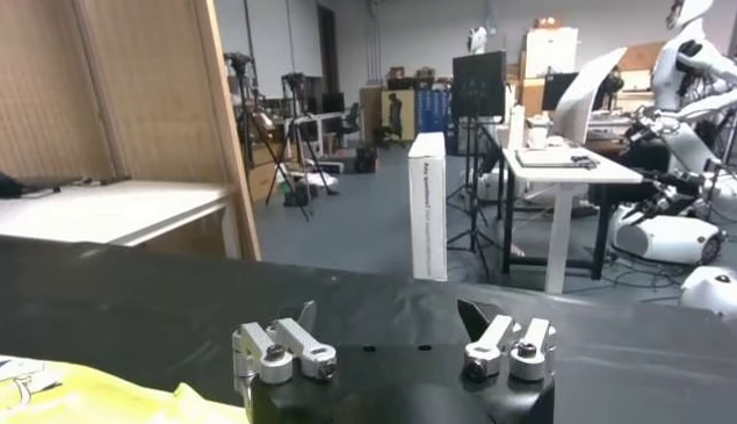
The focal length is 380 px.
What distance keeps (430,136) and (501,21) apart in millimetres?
5646

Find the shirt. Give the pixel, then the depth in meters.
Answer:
(101, 400), 0.382 meters

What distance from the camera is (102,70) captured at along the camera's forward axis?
1.619 meters

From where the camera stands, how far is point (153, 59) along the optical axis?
1575 millimetres

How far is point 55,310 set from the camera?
0.575 meters

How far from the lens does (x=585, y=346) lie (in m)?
0.432

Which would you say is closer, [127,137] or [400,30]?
[127,137]

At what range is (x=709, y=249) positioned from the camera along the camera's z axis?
2244mm

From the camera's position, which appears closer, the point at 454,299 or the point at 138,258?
the point at 454,299

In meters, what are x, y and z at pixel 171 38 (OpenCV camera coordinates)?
(-0.793, -0.694, 1.540)

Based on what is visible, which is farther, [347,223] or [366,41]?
[366,41]

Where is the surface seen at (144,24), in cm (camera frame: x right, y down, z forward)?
(-89.8, -74.7, 153.5)

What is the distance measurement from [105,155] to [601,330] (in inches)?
98.62

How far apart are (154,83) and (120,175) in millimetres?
464

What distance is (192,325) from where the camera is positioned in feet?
1.699

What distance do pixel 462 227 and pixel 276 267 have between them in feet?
8.634

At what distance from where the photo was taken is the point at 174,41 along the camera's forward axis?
5.057 feet

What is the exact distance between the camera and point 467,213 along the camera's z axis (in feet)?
11.321
